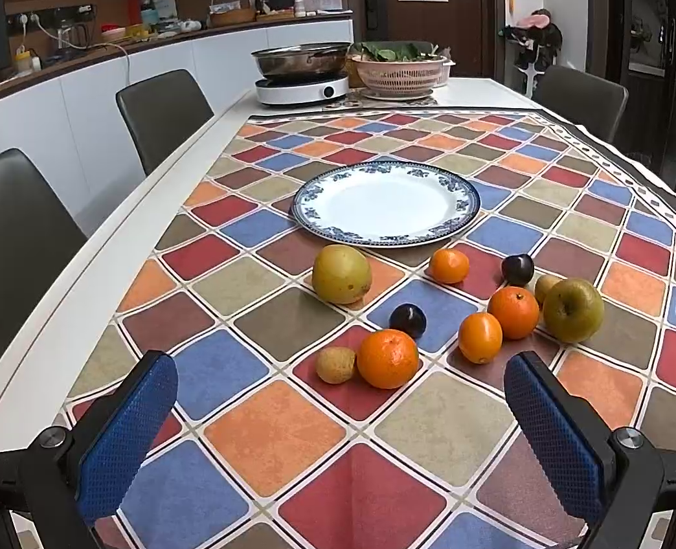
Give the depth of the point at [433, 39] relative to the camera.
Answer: I'd estimate 2.188 meters.
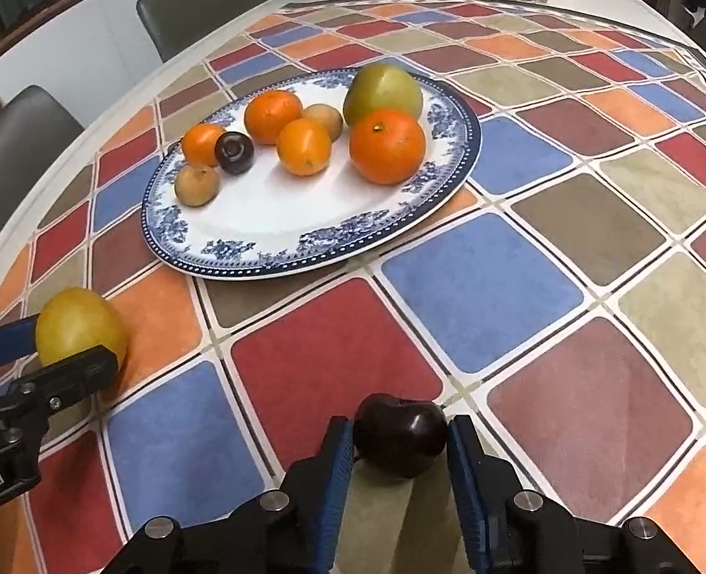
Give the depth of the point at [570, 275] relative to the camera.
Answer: I'd estimate 0.157 meters.
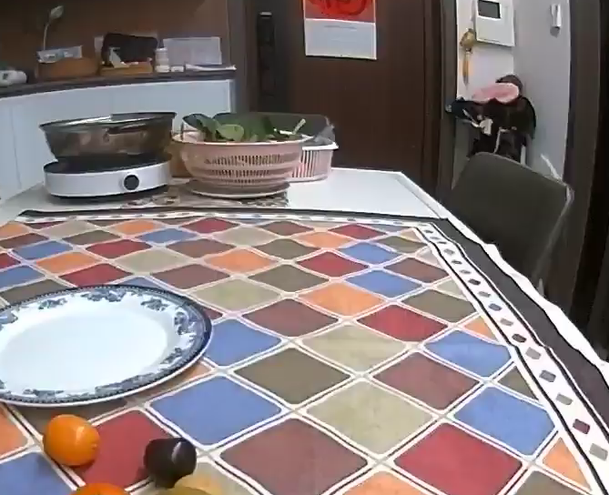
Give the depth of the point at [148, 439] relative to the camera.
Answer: I'd estimate 0.328 meters.
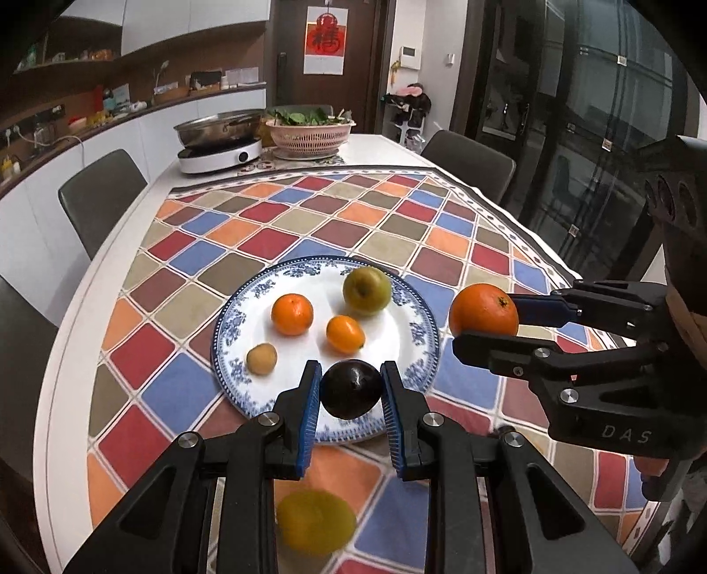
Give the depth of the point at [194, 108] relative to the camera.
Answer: I'd estimate 1.189 meters.
